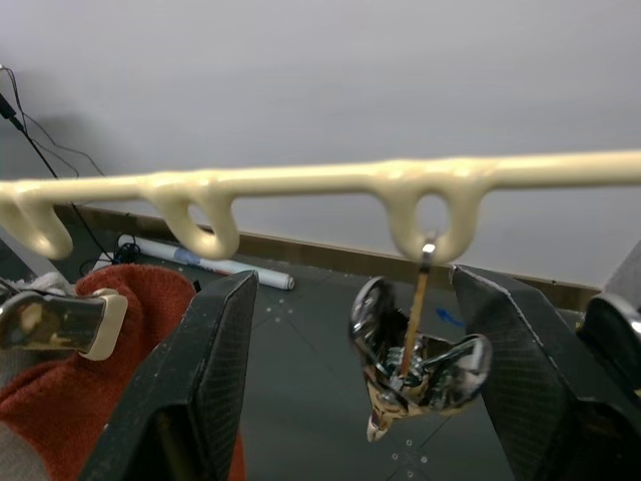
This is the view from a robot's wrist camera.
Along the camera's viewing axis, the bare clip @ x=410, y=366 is 0.083 m out.
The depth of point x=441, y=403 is 0.080 m.
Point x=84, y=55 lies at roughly 0.870 m from the camera.
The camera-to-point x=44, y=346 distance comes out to 0.113 m.
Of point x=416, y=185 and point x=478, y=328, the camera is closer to point x=416, y=185.
